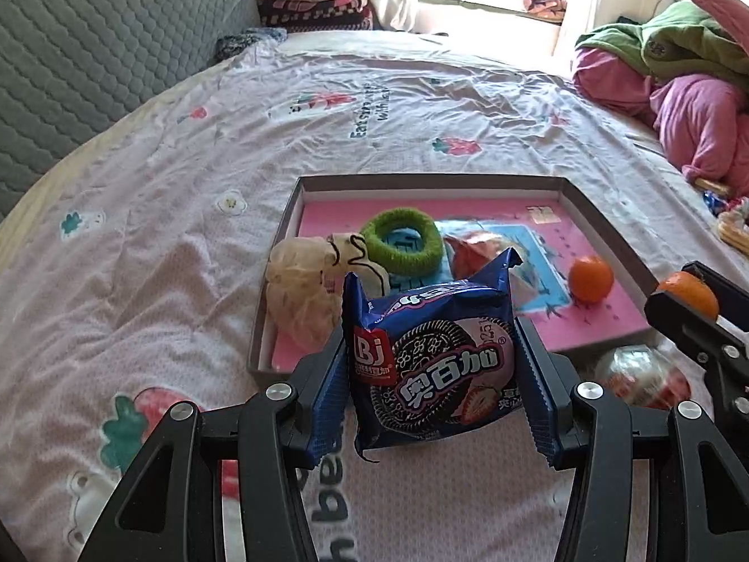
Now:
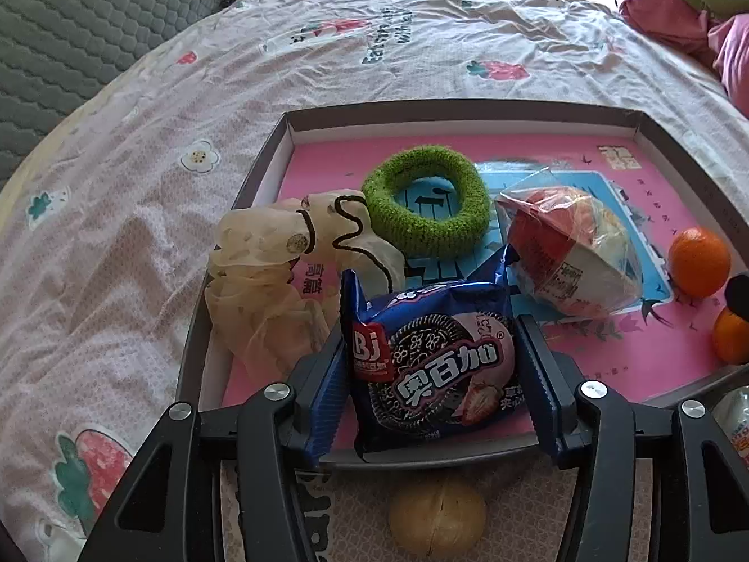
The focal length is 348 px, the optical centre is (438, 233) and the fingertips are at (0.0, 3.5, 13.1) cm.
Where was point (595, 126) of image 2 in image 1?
[527, 191]
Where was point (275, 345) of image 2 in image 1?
[311, 323]
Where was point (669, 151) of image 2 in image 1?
[584, 208]
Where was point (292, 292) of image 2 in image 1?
[322, 289]
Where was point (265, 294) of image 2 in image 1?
[304, 290]
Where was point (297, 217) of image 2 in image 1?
[328, 244]
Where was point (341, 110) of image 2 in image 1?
[340, 178]
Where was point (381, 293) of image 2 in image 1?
[378, 296]
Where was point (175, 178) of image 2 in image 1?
[214, 217]
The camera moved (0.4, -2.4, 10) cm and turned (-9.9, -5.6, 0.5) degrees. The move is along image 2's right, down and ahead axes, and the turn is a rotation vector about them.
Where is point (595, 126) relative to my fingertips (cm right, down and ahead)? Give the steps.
Same point in image 1: (527, 191)
Lens distortion: too large to triangulate
Depth by eye ≈ 26.5 cm
Right of the camera ≈ 13.4 cm
Down from the camera ≈ -9.2 cm
Offset = (right, down, depth) − fingertips = (13.4, -9.2, 26.5) − (0.0, 3.5, 13.1) = (13.4, -12.7, 13.4) cm
Between the fingers? no
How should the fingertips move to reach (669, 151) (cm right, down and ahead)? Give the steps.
Same point in image 1: (584, 208)
Lens distortion: too large to triangulate
Depth by eye ≈ 23.2 cm
Right of the camera ≈ 18.9 cm
Down from the camera ≈ -6.7 cm
Offset = (right, down, depth) − fingertips = (18.9, -6.7, 23.2) − (0.0, 3.5, 13.1) = (18.9, -10.2, 10.1) cm
Between the fingers? no
